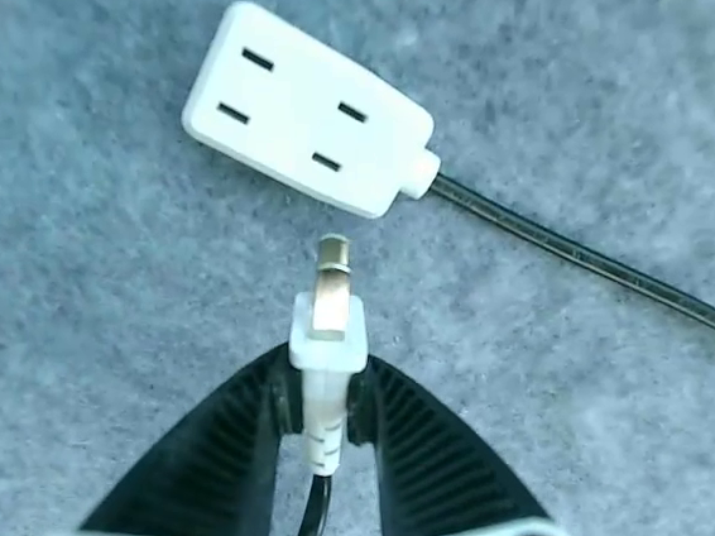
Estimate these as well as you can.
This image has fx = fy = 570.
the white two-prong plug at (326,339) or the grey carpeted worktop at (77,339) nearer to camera the white two-prong plug
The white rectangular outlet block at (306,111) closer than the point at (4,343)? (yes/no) yes
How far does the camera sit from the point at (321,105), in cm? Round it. approximately 12 centimeters
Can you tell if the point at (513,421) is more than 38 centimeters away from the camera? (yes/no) no
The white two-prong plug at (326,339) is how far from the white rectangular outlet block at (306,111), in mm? approximately 47 millimeters
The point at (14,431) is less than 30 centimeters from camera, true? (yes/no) yes
